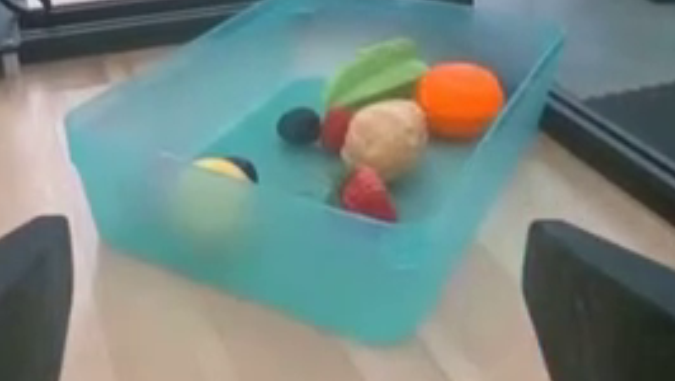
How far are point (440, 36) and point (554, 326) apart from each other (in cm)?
45.1

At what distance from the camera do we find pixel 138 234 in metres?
0.392

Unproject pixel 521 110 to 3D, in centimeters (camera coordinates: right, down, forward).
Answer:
(9.5, -4.3, 44.6)

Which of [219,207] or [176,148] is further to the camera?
[176,148]

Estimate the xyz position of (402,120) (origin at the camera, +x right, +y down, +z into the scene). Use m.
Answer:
(0.034, -0.039, 0.459)

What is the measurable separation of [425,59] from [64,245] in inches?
18.57

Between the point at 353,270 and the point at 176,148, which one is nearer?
the point at 353,270

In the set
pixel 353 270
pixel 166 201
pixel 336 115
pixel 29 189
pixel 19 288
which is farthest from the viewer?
pixel 336 115

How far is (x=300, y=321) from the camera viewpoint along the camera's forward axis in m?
0.371

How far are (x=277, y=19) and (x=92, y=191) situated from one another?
20.7 centimetres

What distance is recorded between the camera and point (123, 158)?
369 millimetres

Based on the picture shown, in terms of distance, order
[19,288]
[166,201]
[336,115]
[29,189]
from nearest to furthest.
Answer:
[19,288], [166,201], [29,189], [336,115]

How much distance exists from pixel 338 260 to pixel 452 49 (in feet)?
0.801

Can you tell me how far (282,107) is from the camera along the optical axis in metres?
0.546

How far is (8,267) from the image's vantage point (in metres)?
0.082

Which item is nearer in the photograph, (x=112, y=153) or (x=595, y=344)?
(x=595, y=344)

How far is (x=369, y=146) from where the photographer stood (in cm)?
45.2

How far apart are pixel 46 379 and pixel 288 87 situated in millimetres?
489

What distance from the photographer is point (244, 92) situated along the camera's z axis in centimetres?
52.5

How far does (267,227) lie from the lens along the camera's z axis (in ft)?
1.139

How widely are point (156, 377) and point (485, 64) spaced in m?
0.302

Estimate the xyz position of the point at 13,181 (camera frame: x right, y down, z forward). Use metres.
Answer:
(-0.188, -0.005, 0.460)

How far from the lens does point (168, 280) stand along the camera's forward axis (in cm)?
39.0
